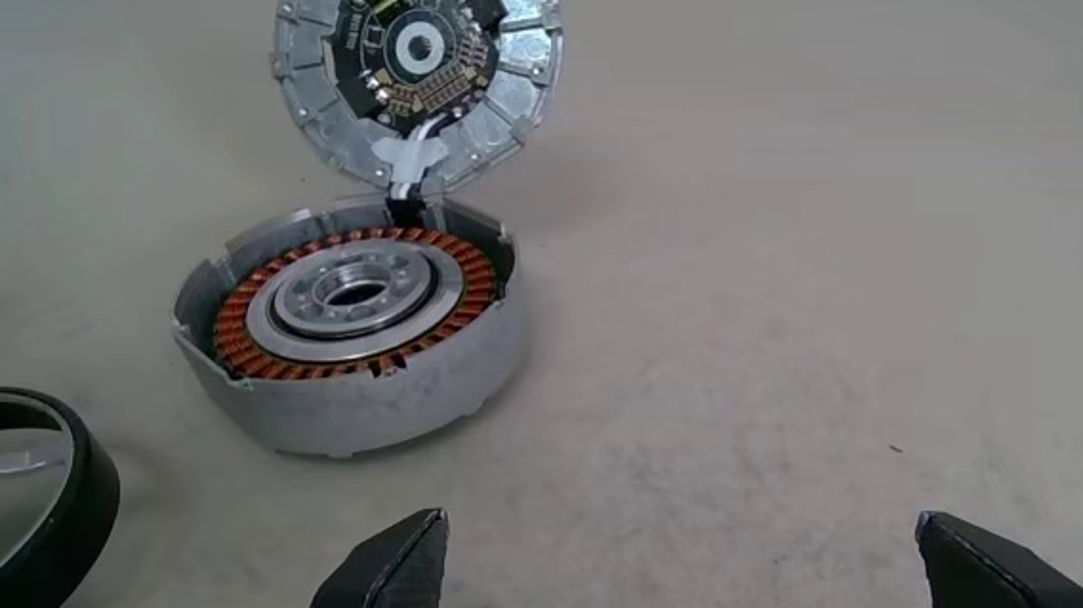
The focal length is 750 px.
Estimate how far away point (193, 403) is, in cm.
20.9
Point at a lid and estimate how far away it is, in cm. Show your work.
Pixel: (416, 75)
Opposite edges: (281, 83), (553, 83)
Apparent span = 553 − 281 = 272 px
True span ≈ 8.8 cm
Depth = focal length × true span ÷ apparent span = 750 × 8.8 ÷ 272 = 24.3 cm
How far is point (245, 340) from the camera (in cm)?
19.5
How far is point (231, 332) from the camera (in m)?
0.197
